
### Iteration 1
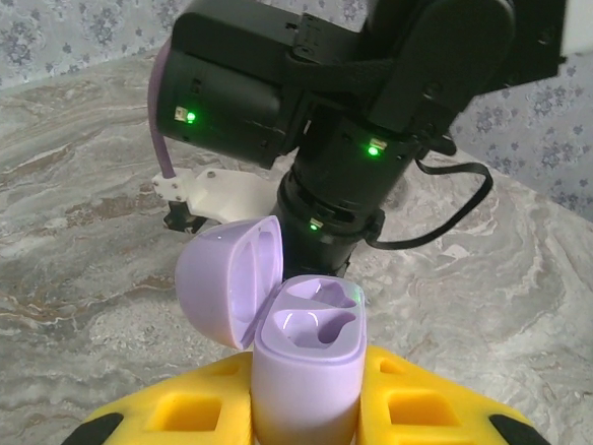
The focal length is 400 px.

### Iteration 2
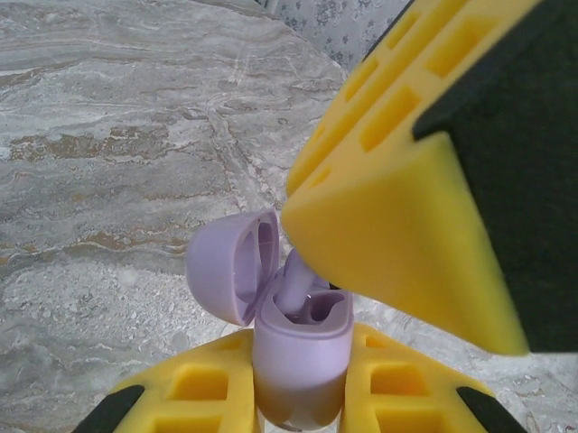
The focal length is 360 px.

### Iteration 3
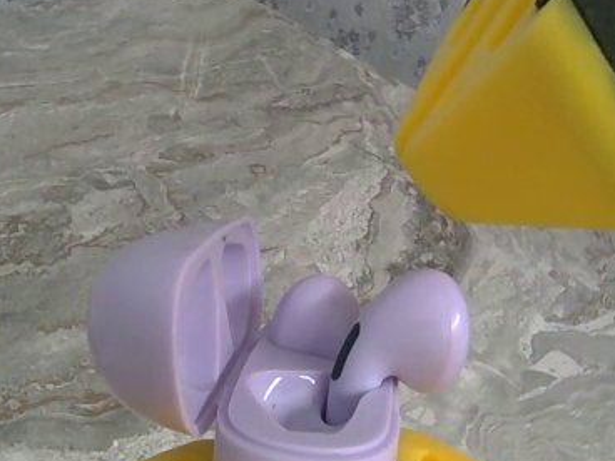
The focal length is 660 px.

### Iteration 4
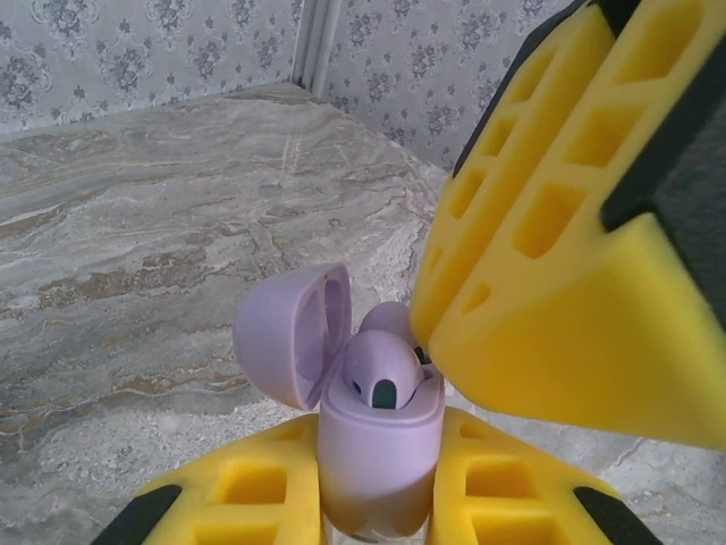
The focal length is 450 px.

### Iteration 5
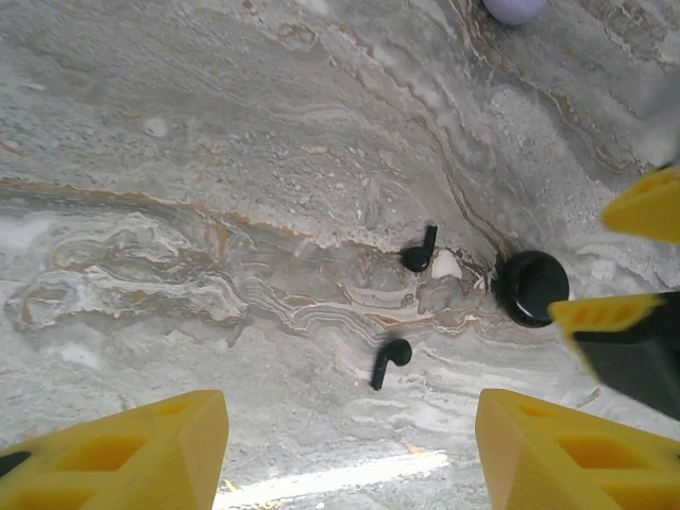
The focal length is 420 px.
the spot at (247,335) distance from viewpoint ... 0.217 meters
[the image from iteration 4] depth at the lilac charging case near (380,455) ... 0.062 meters
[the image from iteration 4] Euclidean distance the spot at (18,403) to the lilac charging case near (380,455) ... 0.281 meters
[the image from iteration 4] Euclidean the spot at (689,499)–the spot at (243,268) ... 0.393 meters
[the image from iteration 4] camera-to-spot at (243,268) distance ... 0.380 meters
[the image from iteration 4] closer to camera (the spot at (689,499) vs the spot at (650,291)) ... the spot at (650,291)
